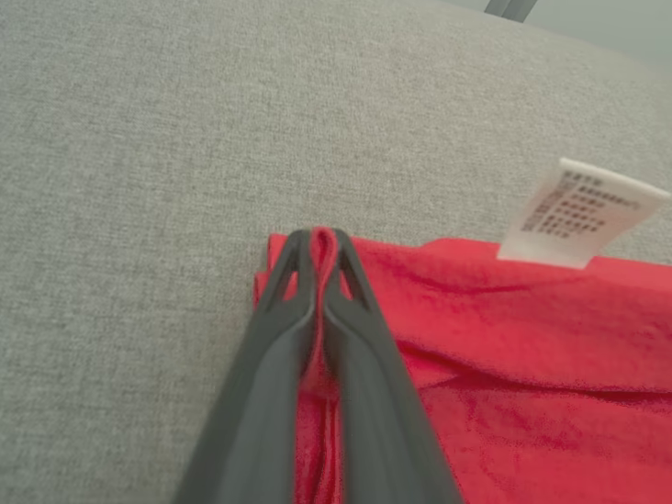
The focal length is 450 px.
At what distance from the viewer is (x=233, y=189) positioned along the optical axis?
0.524ft

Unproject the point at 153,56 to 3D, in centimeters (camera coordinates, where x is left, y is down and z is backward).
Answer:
(8.2, -8.8, -18.9)

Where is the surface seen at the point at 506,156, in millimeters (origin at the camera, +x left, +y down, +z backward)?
(-81, -46, -217)

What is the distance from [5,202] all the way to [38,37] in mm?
93

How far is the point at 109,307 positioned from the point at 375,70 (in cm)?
17.5

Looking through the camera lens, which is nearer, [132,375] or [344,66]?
[132,375]

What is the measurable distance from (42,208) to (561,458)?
175 mm

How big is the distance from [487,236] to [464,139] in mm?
57

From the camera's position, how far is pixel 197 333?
13.0cm

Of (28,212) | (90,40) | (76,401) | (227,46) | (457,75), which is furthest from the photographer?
(457,75)

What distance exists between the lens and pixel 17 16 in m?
0.182

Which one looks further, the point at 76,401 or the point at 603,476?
the point at 603,476

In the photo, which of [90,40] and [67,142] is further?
[90,40]

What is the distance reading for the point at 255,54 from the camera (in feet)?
0.688

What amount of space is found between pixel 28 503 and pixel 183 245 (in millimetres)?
77

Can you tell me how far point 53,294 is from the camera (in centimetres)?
12.4

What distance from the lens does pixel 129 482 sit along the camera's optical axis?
0.109m

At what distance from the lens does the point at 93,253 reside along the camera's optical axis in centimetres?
13.3

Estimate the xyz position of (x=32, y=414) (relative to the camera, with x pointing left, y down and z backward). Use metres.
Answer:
(0.076, 0.041, -0.108)

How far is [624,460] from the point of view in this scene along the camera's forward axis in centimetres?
14.1

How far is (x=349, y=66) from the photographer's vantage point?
0.225m

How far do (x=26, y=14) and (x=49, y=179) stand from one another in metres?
0.105

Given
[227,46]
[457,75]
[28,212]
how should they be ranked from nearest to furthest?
1. [28,212]
2. [227,46]
3. [457,75]
